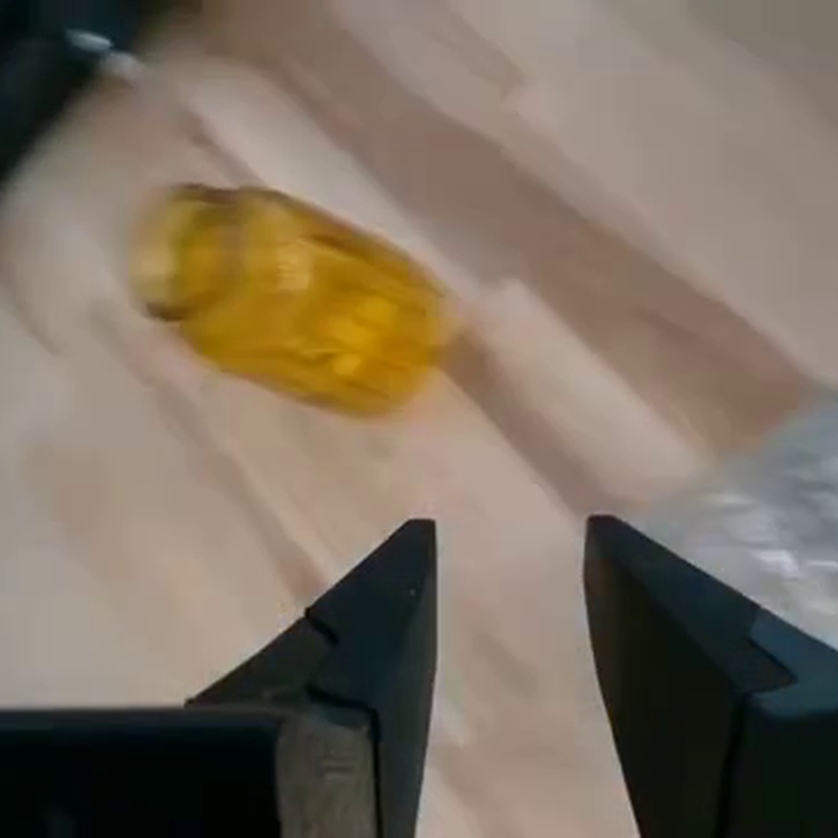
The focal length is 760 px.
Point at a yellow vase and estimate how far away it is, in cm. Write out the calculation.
Location: (294, 299)
Opposite edges: (258, 379), (320, 211)
Size in the image = √((320 − 258)² + (379 − 211)²) = 179 px
Physical size ≈ 5.3 cm
Depth = focal length × physical size / size in the image = 760 × 5.3 / 179 = 22.5 cm
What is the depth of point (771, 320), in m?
0.245
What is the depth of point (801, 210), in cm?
24.4
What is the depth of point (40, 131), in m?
0.357
